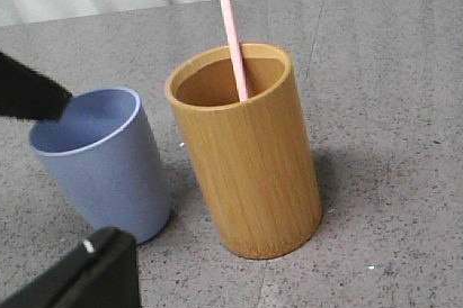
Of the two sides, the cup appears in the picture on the left.
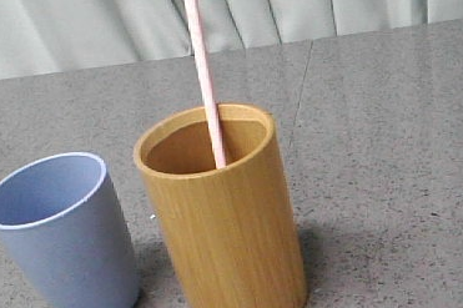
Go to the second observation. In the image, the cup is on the left.
